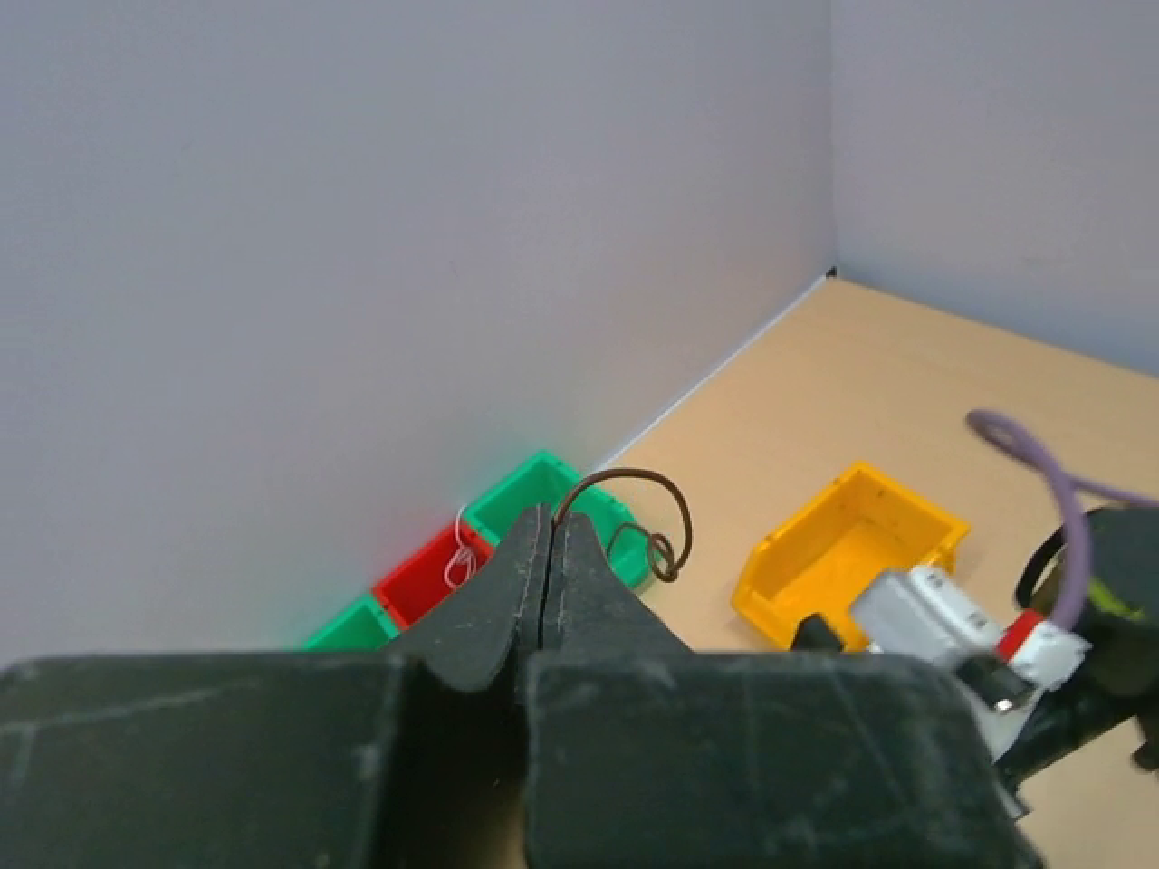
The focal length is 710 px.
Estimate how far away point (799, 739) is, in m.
0.031
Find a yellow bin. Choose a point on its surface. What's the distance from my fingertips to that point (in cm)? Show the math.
Where the fingertips would meet: at (556, 521), depth ≈ 14.9 cm
Yellow bin: at (866, 525), depth ≈ 70.7 cm
Forward = object depth - fingertip depth = 70.7 - 14.9 = 55.8 cm
Right of the fingertips ≈ 28.8 cm
Down from the fingertips ≈ 6.5 cm
Straight-line distance = √(forward² + right² + down²) = √(55.8² + 28.8² + 6.5²) = 63.1 cm
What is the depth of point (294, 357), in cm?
57.8
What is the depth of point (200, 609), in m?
0.620
